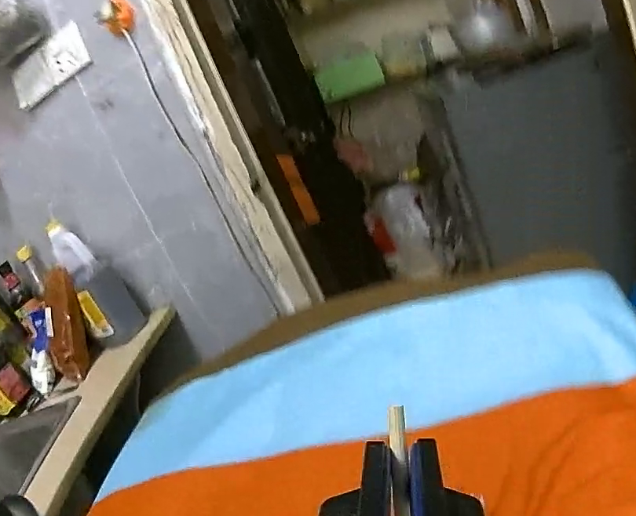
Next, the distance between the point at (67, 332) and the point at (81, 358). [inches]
About 2.1 in, straight-line.
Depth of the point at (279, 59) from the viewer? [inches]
It's roughly 58.8 in from the lens.
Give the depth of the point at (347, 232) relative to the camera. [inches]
Close to 64.0 in.
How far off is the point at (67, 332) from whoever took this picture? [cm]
The camera is 75.8 cm from the point at (67, 332).
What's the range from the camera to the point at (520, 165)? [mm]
Its depth is about 1040 mm.
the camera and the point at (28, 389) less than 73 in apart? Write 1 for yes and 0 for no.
1
